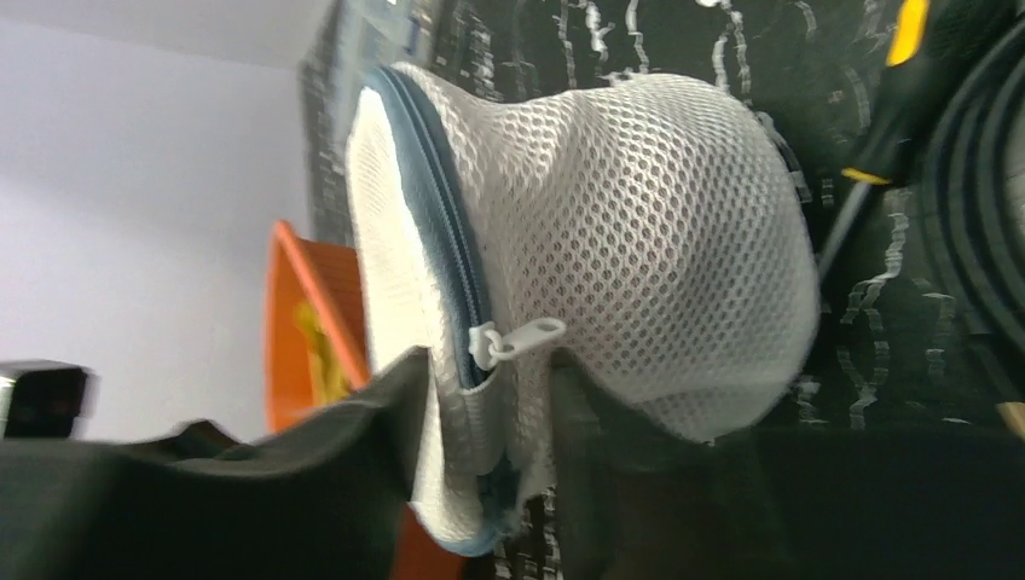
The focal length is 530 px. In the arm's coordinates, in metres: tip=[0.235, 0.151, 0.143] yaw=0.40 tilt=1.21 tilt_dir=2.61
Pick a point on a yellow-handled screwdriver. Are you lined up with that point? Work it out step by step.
Yellow-handled screwdriver: at (948, 29)
Where the gripper would land if lowered vertically: (752, 332)
Error right in the picture ≈ 0.072 m
Error up in the picture ≈ 0.091 m
Picture right, in the arm's axes = (cos(yaw), sin(yaw)) = (cos(0.40), sin(0.40)) = (0.921, 0.389)
Picture up, in the arm's axes = (-sin(yaw), cos(yaw)) = (-0.389, 0.921)
Move = error right * picture right + error up * picture up = 0.072 * (0.921, 0.389) + 0.091 * (-0.389, 0.921) = (0.031, 0.112) m
New position = tip + move = (0.235, 0.151) + (0.031, 0.112) = (0.266, 0.263) m
Length of the move = sqrt(0.031^2 + 0.112^2) = 0.116 m
Lined up (within 0.02 m)? 0.116 >= 0.02, so no
